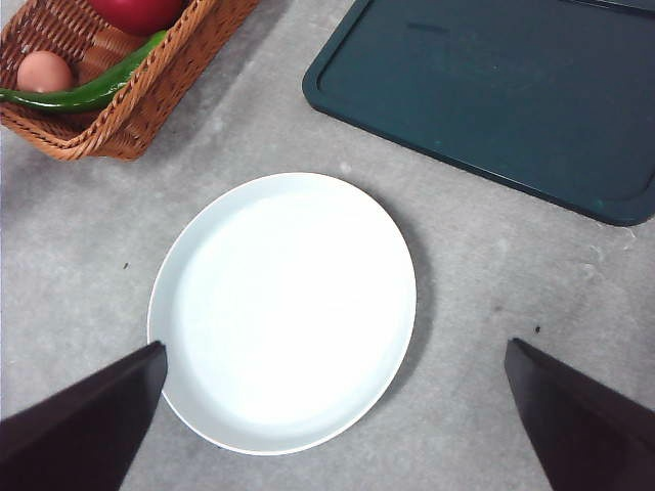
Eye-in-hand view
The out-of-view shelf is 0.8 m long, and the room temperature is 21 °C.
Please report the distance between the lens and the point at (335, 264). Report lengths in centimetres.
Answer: 31.3cm.
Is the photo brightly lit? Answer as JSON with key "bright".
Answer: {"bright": true}
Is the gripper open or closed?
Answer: The gripper is open.
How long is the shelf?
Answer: The shelf is 0.8 m long.
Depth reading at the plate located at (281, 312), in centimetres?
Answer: 31.2cm.
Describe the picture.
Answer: An empty white round plate sits on a grey surface, with a dark tray and a wicker basket holding an egg, a green pepper and a round red item nearby.
